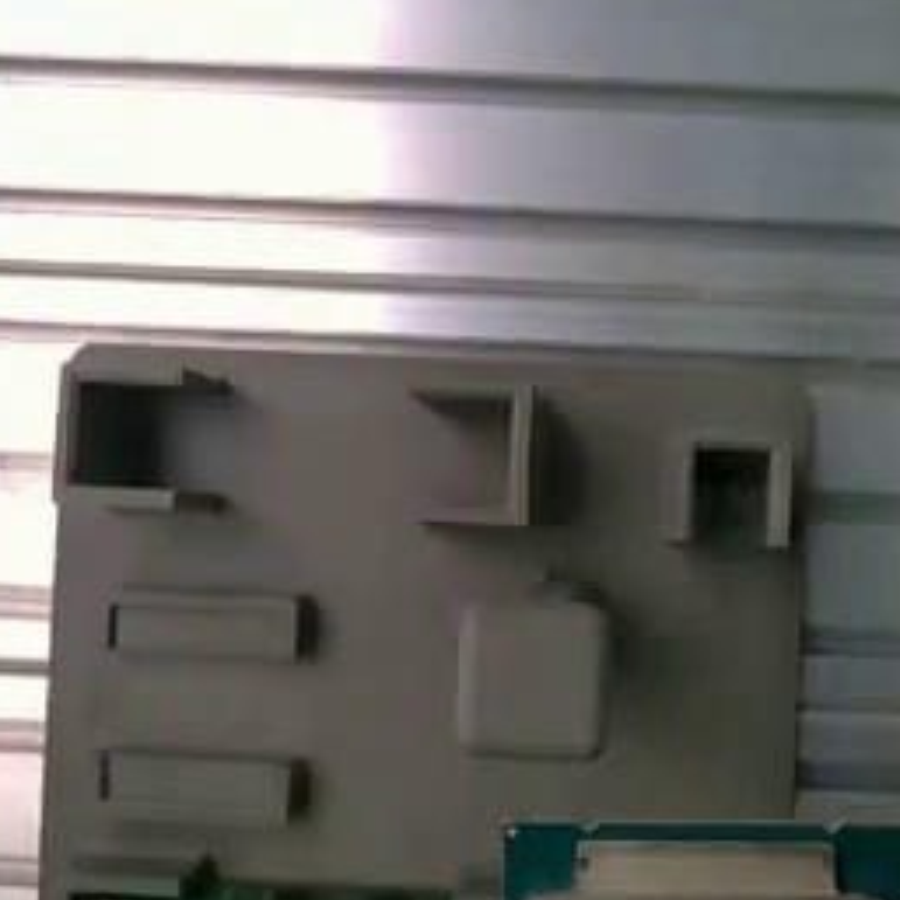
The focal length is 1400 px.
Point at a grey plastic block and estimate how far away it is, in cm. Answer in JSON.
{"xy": [390, 607], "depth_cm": 40.5}
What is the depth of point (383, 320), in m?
0.41
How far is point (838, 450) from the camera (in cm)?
41.2
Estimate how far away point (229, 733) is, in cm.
40.3
